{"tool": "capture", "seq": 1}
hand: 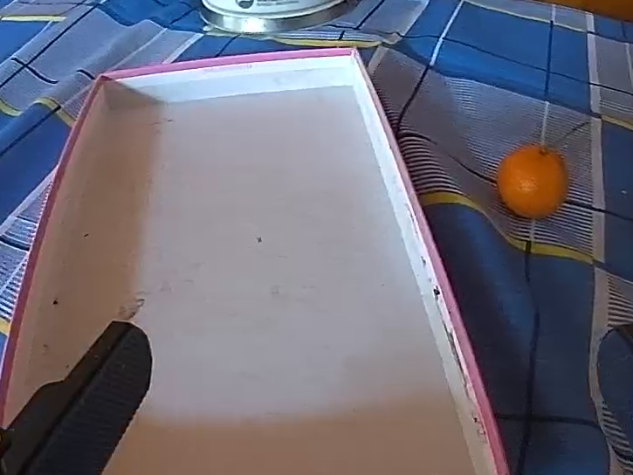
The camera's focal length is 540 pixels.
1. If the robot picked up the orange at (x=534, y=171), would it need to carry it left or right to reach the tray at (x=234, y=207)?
left
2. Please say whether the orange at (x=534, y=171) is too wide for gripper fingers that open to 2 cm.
yes
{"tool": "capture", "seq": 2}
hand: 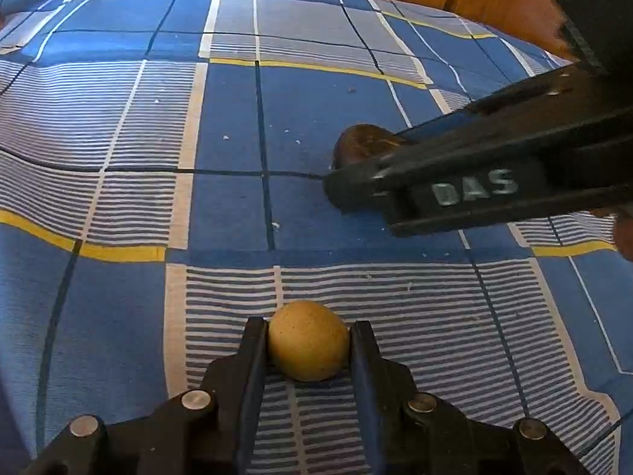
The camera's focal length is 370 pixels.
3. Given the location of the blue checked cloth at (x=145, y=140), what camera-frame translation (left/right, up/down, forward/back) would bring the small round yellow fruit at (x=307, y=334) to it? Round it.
left: 8 cm, up: 8 cm, forward: 6 cm
